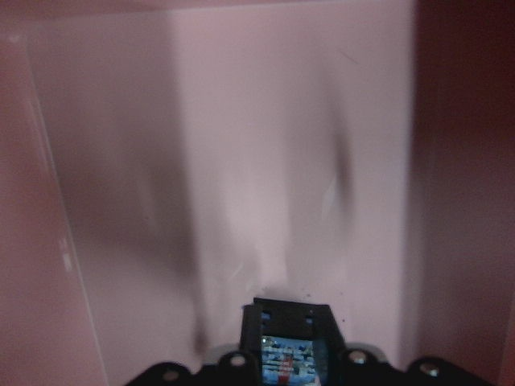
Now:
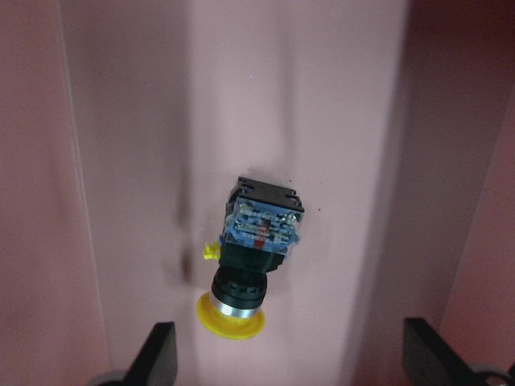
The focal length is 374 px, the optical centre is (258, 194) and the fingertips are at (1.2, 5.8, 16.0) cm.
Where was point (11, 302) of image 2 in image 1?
out of view
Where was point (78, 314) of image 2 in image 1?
out of view
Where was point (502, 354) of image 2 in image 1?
out of view
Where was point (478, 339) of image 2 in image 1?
out of view
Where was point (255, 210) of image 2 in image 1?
[275, 345]
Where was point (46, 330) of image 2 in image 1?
out of view
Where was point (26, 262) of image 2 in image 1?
out of view
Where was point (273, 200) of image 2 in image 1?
[293, 332]
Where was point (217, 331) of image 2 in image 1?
out of view
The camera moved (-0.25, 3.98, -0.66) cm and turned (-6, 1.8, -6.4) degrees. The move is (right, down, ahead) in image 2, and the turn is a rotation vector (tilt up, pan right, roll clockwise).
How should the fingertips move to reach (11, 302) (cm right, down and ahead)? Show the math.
Match in image 1: out of view, so can't triangulate
Estimated depth ≈ 14.1 cm
Right of the camera = (x − centre x) × depth ÷ focal length = (11 − 258) × 14.1 ÷ 374 = -9.3 cm
Down from the camera = (y − centre y) × depth ÷ focal length = (302 − 194) × 14.1 ÷ 374 = 4.1 cm
From the fingertips = (right, down, depth) − fingertips = (-9.3, 4.1, 14.1) − (1.2, 5.8, 16.0) = (-10.5, -1.7, -1.9) cm
Would the fingertips close on that exact spot? no
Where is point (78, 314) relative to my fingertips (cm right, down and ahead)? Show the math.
Match in image 1: out of view, so can't triangulate
Estimated depth ≈ 19.9 cm
Right of the camera = (x − centre x) × depth ÷ focal length = (78 − 258) × 19.9 ÷ 374 = -9.6 cm
Down from the camera = (y − centre y) × depth ÷ focal length = (314 − 194) × 19.9 ÷ 374 = 6.4 cm
From the fingertips = (right, down, depth) − fingertips = (-9.6, 6.4, 19.9) − (1.2, 5.8, 16.0) = (-10.8, 0.6, 3.9) cm
Would the fingertips close on that exact spot? no
